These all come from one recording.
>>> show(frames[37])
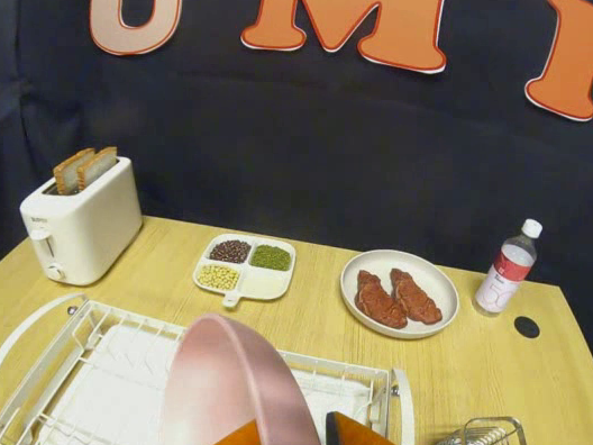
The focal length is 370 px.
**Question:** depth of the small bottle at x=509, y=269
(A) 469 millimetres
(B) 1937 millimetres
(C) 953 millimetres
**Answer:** A

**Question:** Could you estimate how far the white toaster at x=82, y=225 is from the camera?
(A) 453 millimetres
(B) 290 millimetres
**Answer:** A

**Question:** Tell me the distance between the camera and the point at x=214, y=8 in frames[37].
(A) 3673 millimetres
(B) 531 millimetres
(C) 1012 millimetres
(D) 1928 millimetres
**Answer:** B

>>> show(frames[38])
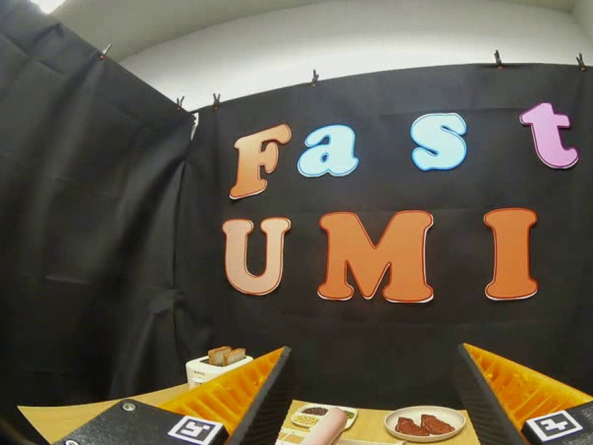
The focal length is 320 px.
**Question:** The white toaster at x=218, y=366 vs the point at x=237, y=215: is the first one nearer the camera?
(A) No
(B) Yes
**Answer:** B

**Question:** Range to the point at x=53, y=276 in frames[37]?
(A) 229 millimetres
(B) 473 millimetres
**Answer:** B

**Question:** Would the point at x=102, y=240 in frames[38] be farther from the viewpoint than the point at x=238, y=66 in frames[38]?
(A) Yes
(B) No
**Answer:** B

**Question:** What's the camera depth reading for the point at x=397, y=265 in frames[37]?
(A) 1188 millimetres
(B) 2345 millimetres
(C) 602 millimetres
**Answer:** C

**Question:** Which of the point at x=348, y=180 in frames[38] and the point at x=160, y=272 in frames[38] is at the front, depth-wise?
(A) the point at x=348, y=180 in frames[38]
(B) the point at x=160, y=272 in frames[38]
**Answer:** A

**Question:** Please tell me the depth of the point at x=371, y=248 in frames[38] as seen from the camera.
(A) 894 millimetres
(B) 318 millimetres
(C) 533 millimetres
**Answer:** A

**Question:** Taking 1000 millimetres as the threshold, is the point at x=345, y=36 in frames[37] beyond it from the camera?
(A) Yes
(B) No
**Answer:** B

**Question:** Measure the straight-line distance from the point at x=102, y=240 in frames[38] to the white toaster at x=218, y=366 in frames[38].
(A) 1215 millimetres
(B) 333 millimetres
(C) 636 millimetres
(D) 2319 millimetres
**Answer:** C

